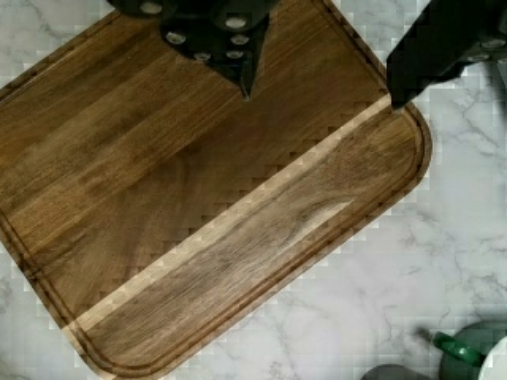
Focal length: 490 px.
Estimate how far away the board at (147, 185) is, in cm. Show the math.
Real span ≈ 39.3 cm
Endpoints: (25, 273), (356, 36)
Apparent span = √((356 - 25)² + (273 - 36)²) = 407 px
Depth = focal length × real span / apparent span = 490 × 39.3 / 407 = 47.3 cm
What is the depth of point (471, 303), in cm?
46.8
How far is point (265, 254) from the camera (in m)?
0.460
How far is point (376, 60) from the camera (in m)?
0.485
